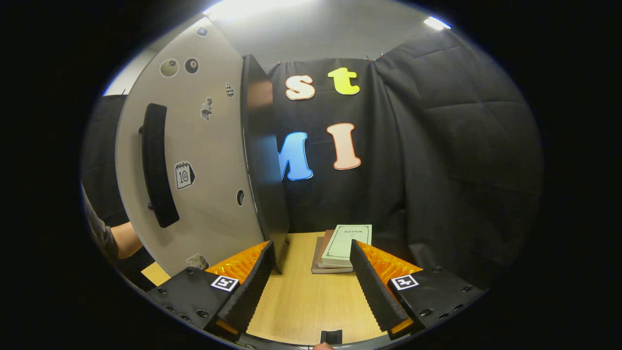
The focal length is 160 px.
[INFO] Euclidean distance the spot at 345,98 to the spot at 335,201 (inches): 29.1
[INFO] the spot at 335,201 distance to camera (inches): 36.5
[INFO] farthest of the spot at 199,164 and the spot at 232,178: spot at 232,178
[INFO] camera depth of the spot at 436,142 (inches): 22.2
